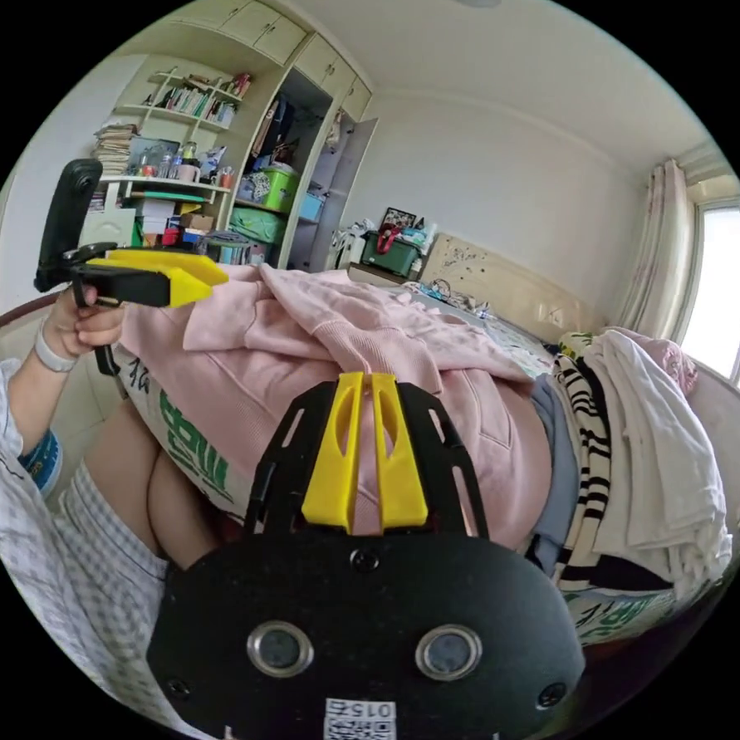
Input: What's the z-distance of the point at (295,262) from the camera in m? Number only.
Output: 2.37
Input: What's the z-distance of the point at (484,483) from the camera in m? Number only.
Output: 0.14
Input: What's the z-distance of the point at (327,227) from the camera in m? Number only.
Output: 2.20
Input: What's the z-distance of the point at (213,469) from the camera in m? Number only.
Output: 0.21
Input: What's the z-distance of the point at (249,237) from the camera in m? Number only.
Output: 1.70
